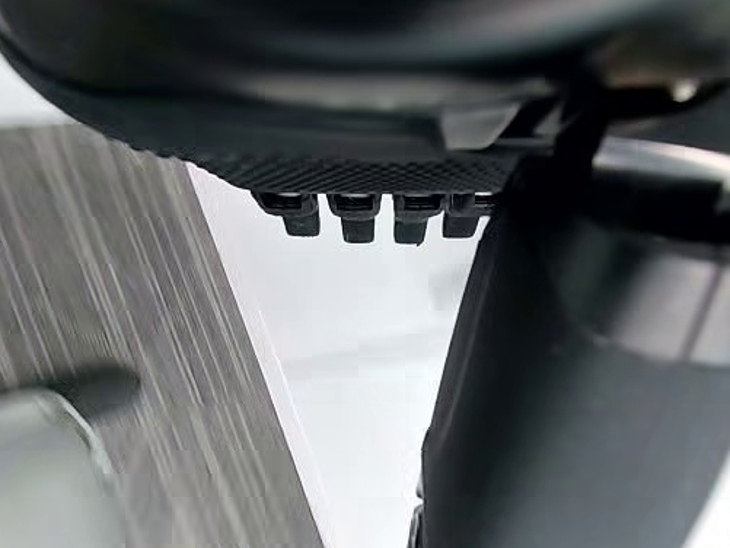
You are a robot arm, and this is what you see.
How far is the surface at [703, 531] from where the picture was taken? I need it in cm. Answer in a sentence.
The estimated depth of the surface at [703, 531] from the camera is 17.2cm.
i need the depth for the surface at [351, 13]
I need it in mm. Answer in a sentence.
The surface at [351, 13] appears at a camera distance of 46mm.
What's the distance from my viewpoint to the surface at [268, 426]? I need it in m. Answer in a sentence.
In this image, the depth of the surface at [268, 426] is roughly 0.668m.
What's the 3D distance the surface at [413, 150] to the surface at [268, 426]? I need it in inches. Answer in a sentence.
In the real scene, the surface at [413, 150] and the surface at [268, 426] are separated by 26.5in, point to point.
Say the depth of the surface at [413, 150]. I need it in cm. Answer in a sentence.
The surface at [413, 150] appears at a camera distance of 6.3cm.
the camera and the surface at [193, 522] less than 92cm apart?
yes
